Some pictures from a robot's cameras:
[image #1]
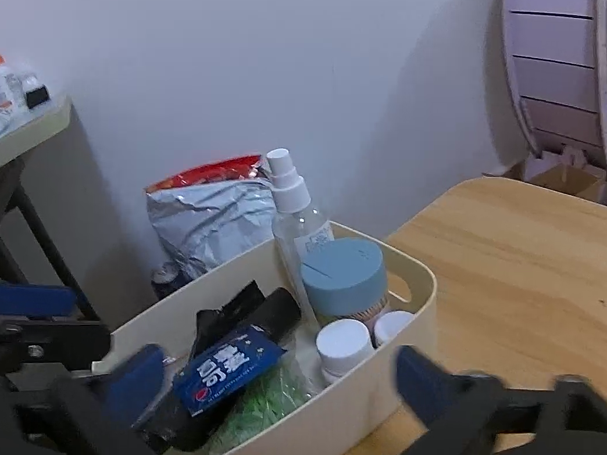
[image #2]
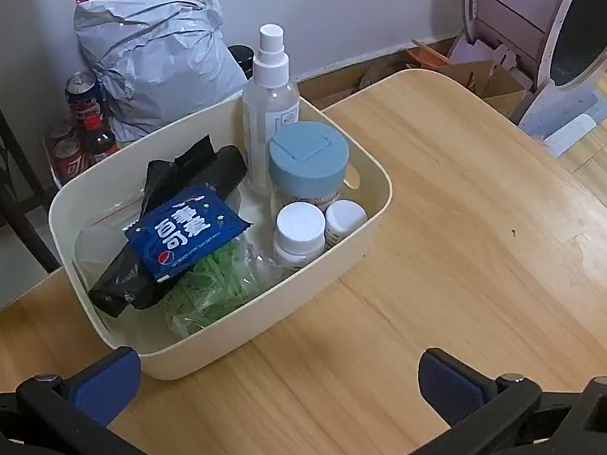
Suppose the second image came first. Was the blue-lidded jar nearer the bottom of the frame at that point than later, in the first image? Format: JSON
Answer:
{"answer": "no"}
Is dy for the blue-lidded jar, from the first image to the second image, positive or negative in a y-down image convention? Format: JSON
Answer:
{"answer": "negative"}
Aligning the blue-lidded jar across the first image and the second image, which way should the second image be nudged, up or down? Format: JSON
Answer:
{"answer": "down"}
